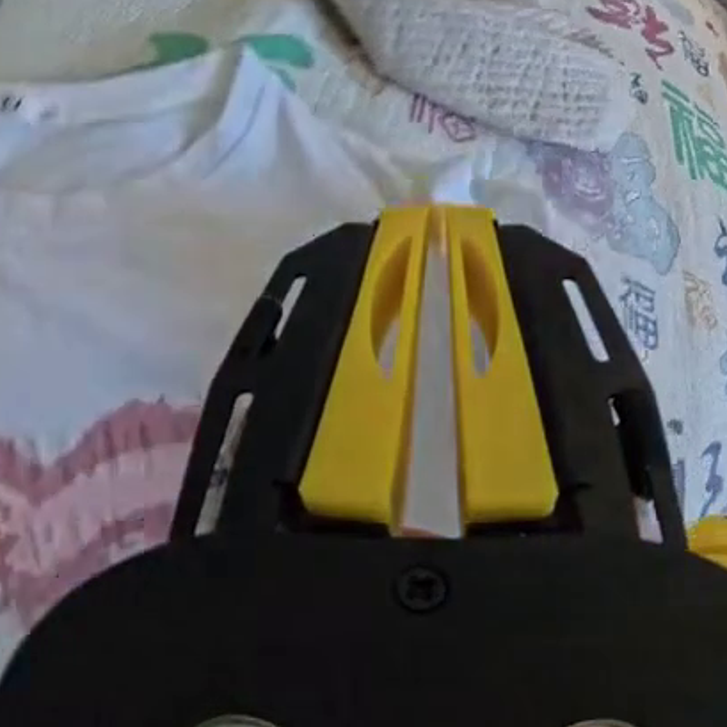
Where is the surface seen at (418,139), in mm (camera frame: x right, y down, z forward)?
(36, -150, 313)

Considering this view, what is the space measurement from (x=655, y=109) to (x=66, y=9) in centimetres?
59.4

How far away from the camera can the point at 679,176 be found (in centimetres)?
44.4

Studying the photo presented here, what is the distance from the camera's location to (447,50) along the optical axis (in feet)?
0.946

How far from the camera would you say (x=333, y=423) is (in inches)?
3.11

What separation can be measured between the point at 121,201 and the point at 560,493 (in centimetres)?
22.5

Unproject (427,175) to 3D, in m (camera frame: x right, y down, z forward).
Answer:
(0.041, -0.121, 0.306)

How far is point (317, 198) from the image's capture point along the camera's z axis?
0.269 meters

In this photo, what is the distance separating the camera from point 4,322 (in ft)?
0.622

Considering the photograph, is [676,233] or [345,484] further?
[676,233]

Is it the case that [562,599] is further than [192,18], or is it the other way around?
[192,18]

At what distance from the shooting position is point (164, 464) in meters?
0.214

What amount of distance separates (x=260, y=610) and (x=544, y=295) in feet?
0.230

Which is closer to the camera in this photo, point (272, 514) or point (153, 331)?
point (272, 514)

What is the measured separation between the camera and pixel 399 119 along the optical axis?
309 millimetres

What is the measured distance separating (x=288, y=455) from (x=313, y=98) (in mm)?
274

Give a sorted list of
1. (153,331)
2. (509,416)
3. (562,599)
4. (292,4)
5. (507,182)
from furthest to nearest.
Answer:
1. (507,182)
2. (292,4)
3. (153,331)
4. (509,416)
5. (562,599)

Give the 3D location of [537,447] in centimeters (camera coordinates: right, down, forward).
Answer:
(2.5, 1.3, 7.2)

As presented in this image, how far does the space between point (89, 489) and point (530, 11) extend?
1.484 feet

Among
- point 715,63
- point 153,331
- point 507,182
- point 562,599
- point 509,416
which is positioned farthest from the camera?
point 715,63

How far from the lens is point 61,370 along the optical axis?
0.200 metres

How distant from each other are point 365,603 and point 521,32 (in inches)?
14.22

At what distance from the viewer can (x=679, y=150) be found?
45.9 cm
